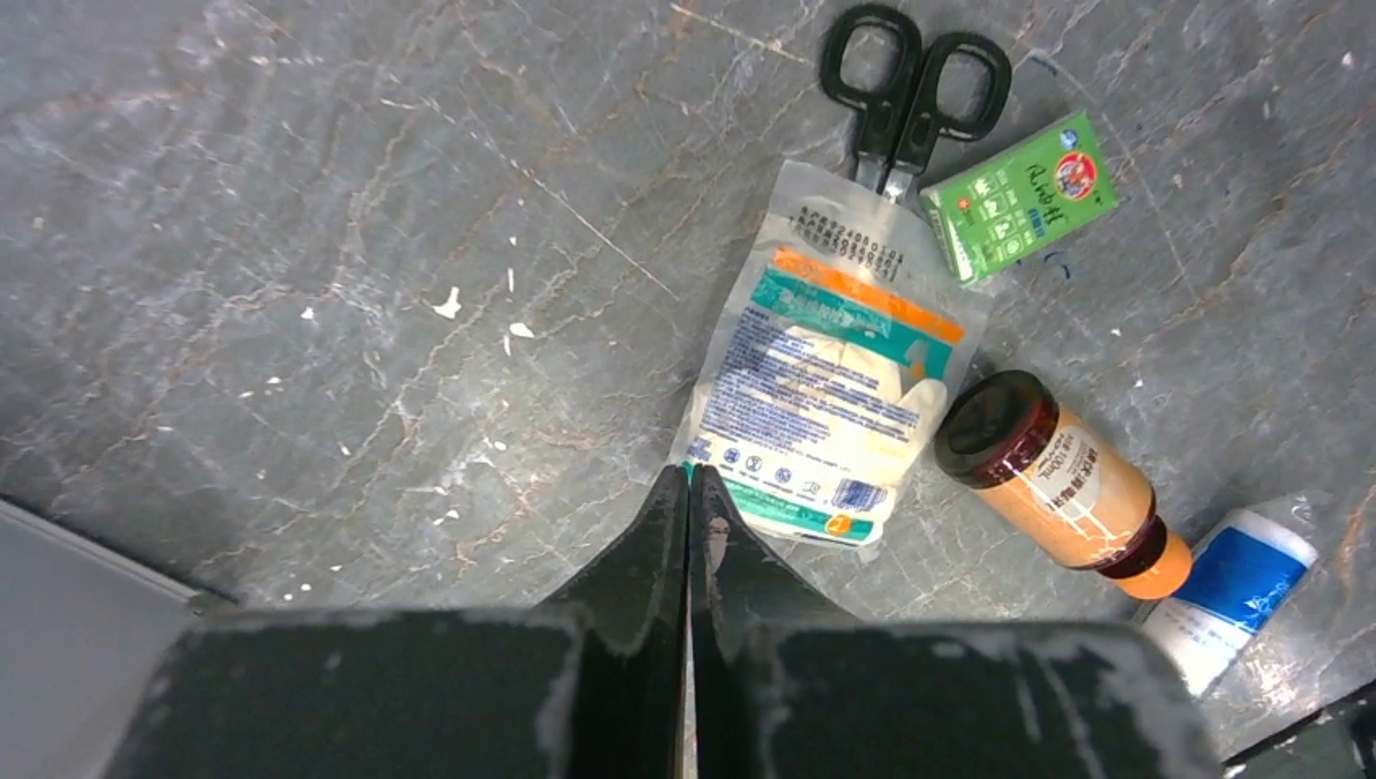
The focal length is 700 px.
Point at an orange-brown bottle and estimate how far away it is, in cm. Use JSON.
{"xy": [1019, 450], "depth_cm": 22.5}
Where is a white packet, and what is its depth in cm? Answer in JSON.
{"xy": [847, 331], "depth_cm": 24.2}
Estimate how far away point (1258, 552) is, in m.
0.27
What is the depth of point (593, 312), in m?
0.24
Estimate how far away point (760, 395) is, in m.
0.24
